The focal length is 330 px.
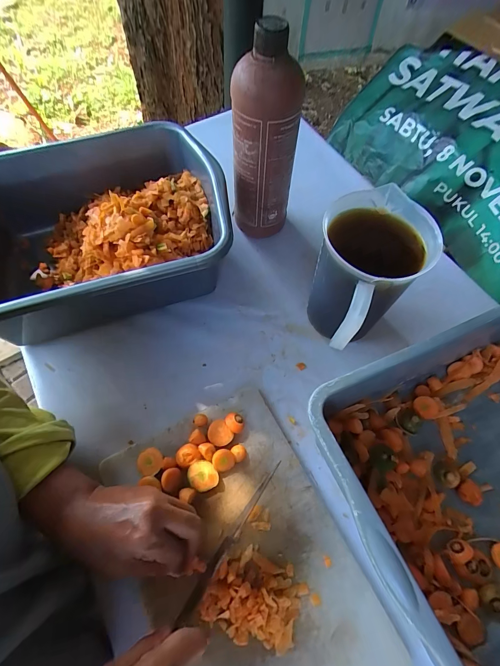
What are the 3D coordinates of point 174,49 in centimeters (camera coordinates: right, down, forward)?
(-24.2, -90.7, 106.6)

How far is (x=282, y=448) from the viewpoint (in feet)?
1.229

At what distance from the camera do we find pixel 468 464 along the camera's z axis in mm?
369

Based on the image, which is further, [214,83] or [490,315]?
[214,83]

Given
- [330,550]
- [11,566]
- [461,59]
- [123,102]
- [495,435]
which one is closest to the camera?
[11,566]

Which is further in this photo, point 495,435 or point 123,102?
point 123,102

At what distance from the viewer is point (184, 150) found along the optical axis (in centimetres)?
47.1

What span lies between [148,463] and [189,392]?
0.096 metres

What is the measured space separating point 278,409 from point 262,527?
0.412 feet

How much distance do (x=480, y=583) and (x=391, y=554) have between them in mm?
163

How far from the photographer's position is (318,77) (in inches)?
80.05

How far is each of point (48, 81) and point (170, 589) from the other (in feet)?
9.003

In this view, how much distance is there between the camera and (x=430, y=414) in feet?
1.289

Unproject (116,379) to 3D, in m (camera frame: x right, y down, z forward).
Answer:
(-0.167, 0.058, 0.417)

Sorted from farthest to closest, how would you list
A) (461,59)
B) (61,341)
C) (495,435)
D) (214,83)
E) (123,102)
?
(123,102)
(214,83)
(461,59)
(61,341)
(495,435)

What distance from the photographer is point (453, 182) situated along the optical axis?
25.54 inches

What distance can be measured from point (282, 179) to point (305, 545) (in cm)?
42.9

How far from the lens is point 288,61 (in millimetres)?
354

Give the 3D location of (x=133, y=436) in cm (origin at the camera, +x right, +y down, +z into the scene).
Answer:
(-13.3, 11.9, 38.2)

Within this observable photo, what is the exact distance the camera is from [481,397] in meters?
0.407

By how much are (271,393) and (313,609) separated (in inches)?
8.22

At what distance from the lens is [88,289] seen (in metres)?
0.344
